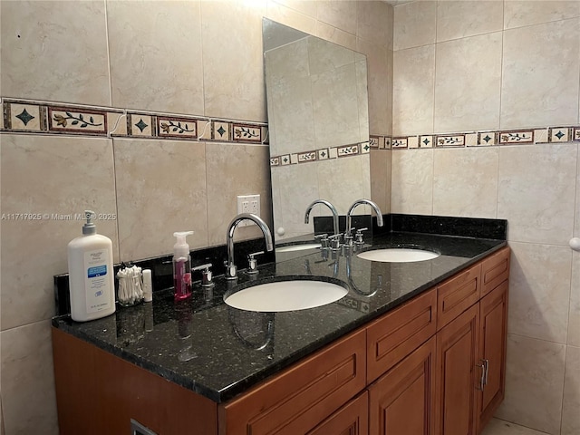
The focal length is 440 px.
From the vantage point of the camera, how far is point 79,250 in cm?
104

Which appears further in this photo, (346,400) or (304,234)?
(304,234)

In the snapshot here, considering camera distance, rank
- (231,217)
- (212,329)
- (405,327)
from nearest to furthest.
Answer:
(212,329) < (405,327) < (231,217)

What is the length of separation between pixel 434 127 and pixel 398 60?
0.45m

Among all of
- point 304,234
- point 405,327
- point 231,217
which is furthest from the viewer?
point 304,234

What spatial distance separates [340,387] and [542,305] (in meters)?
1.56

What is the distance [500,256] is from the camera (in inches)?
81.4

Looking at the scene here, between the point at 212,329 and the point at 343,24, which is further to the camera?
the point at 343,24

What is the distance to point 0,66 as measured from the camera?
99cm

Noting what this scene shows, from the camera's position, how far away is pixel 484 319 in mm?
1953

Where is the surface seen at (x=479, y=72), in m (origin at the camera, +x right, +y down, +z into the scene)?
(0.95, -0.72, 2.21)

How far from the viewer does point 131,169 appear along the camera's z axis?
1.26 metres

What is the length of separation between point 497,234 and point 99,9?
1.97 meters

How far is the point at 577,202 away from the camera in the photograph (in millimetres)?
2012

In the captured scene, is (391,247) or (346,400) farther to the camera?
(391,247)

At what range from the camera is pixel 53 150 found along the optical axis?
1094 millimetres

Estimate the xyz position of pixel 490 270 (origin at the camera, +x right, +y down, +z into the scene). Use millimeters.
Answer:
(892, 236, 1971)

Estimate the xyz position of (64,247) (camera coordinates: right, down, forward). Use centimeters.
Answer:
(-57, 8, 113)

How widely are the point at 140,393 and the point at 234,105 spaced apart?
1010 millimetres

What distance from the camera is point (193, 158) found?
56.5 inches

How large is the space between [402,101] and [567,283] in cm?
123

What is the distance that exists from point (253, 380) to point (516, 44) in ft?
6.73

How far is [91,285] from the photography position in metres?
1.07
